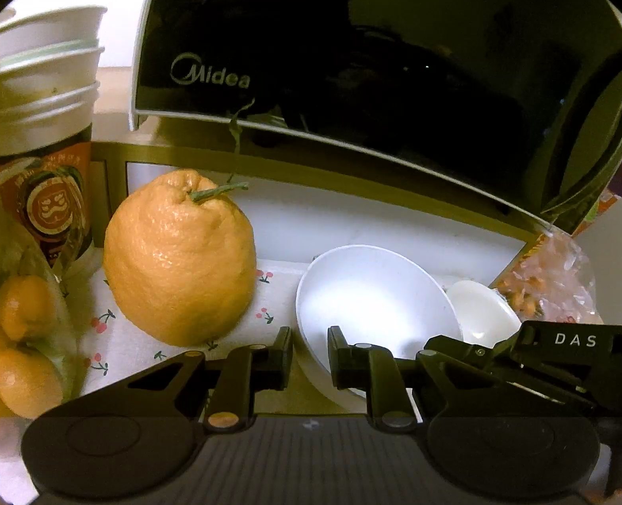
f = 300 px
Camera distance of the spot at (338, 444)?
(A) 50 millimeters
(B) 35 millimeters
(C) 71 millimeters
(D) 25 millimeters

A

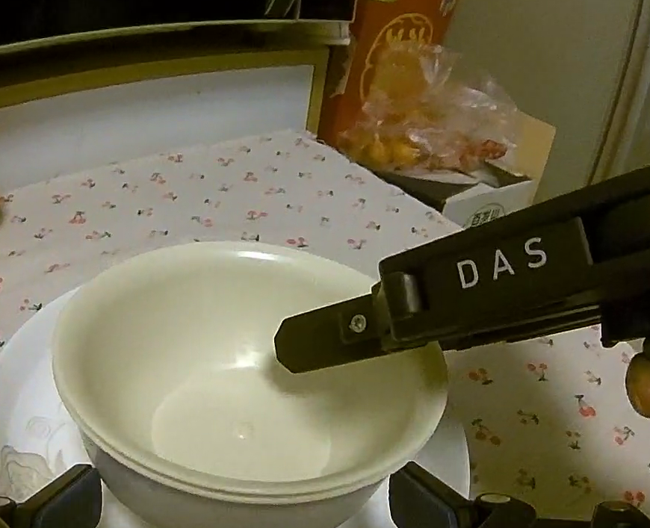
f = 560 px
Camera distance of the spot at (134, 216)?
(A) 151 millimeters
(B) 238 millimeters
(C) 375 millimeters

C

